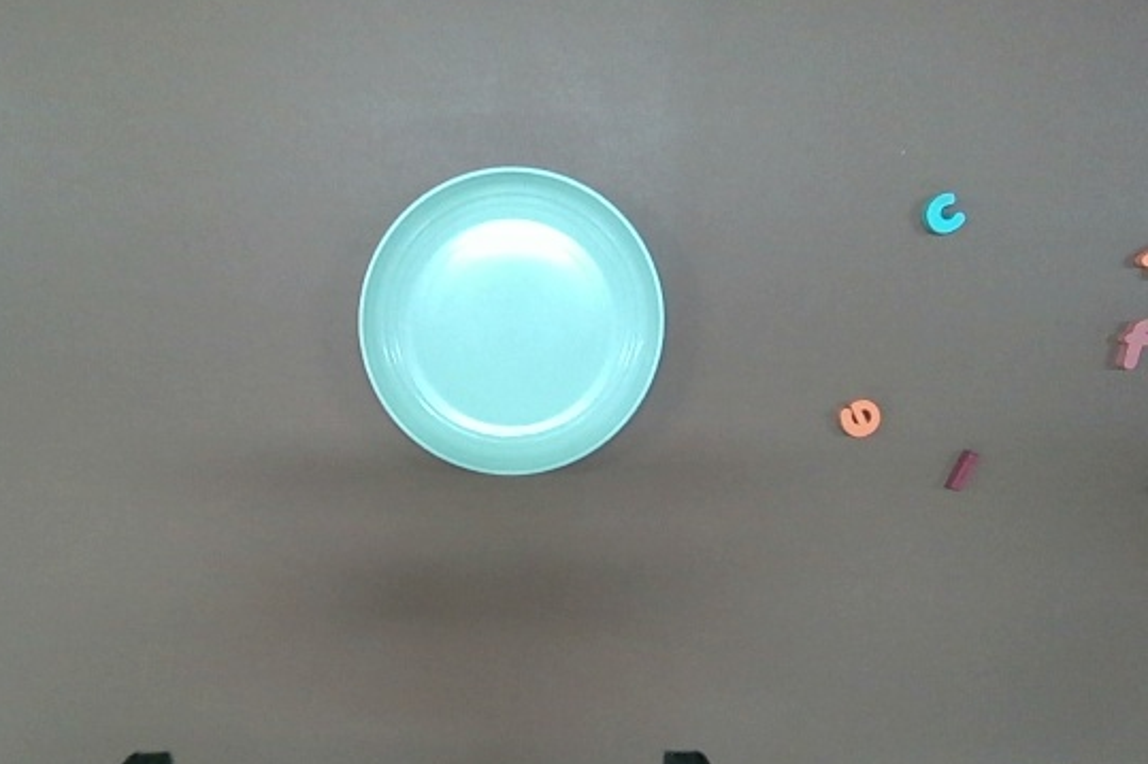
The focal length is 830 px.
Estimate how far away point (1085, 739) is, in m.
0.603
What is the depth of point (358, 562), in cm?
59.7
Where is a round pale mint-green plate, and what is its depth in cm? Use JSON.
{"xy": [512, 316], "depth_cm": 55.3}
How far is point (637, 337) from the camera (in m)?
0.541
